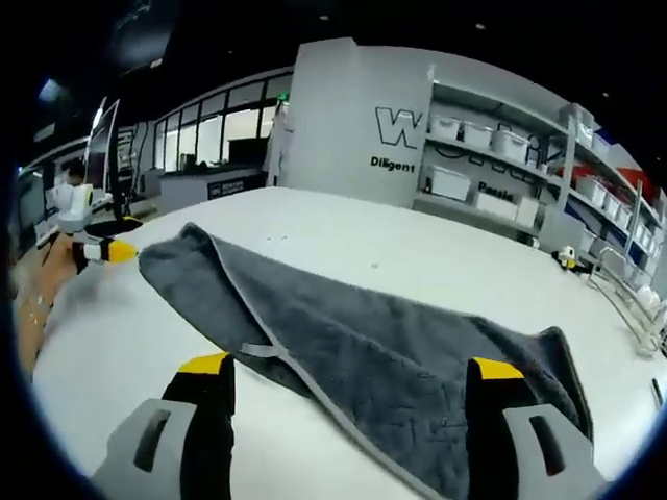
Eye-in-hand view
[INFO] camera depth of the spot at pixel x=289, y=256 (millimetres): 388
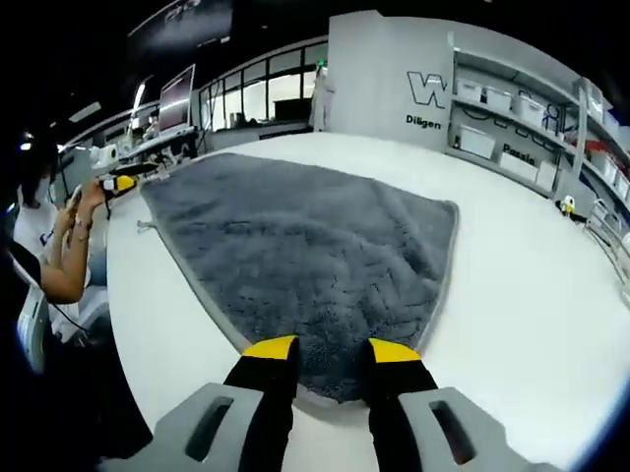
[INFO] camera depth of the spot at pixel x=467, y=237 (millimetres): 225
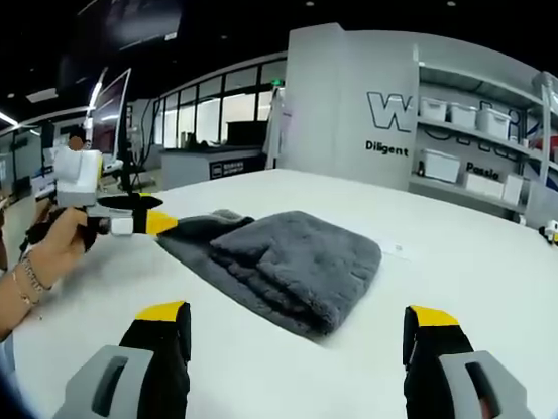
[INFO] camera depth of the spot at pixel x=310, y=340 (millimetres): 176
